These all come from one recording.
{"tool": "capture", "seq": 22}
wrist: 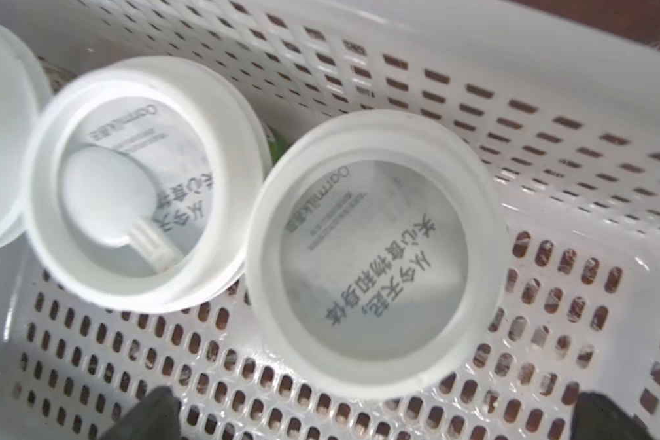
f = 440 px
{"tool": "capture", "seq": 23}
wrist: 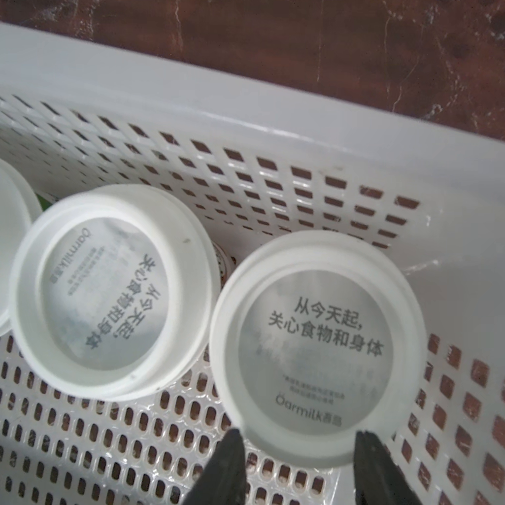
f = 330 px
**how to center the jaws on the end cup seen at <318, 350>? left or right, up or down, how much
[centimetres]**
Right: 0.6 cm, then up: 1.6 cm.

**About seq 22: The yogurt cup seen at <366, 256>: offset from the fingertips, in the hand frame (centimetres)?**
Left: 0.3 cm, then up: 1.2 cm, then forward: 3.6 cm.

